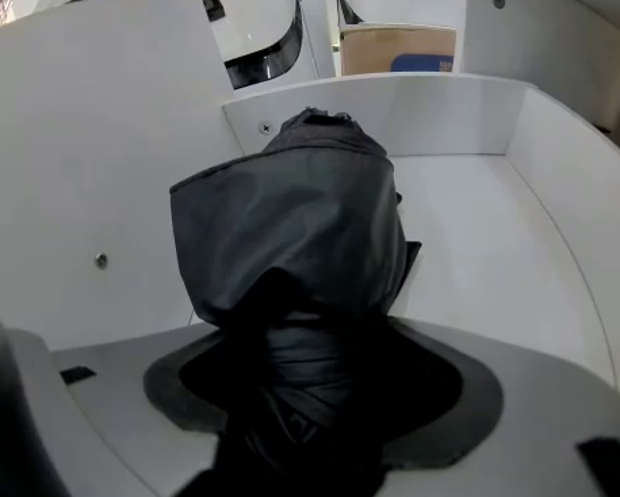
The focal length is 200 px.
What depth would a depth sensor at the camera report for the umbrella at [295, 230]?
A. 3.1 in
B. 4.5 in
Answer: A
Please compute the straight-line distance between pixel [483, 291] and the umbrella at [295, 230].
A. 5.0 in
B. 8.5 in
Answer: A
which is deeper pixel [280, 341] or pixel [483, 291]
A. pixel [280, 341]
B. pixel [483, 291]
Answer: B
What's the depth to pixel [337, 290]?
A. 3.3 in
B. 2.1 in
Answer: A
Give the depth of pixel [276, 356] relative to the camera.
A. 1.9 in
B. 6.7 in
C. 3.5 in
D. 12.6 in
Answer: C
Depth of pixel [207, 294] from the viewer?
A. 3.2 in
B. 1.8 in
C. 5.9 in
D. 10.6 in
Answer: A
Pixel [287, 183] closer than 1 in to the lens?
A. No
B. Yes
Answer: A
